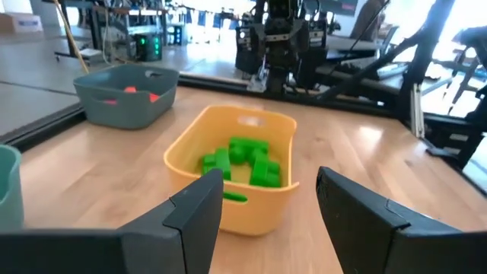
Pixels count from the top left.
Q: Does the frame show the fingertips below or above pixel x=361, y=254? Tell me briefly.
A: In the frame, the fingertips are above pixel x=361, y=254.
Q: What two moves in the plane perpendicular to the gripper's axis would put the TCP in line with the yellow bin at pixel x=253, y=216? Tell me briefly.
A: Shift 0.3 centimeters left and 10.6 centimeters down.
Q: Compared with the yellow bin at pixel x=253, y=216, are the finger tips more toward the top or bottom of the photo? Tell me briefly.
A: The finger tips are closer to the top edge than the yellow bin at pixel x=253, y=216.
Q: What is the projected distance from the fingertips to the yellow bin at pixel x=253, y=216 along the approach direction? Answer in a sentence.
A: The axial distance from the jaws to the yellow bin at pixel x=253, y=216 is 11.5 centimeters.
